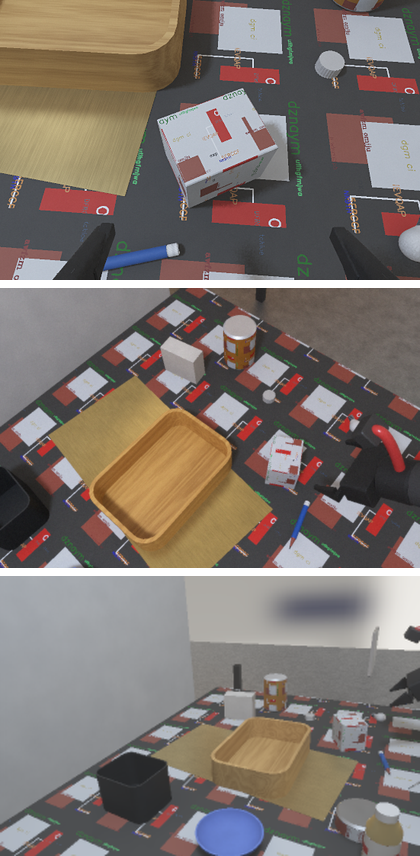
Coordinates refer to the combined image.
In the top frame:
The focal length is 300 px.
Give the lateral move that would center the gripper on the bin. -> 16.8 centimetres to the left.
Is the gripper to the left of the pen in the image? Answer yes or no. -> No.
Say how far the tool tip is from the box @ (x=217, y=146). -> 9.4 centimetres.
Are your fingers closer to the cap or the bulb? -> The bulb.
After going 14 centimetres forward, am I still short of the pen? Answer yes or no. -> No.
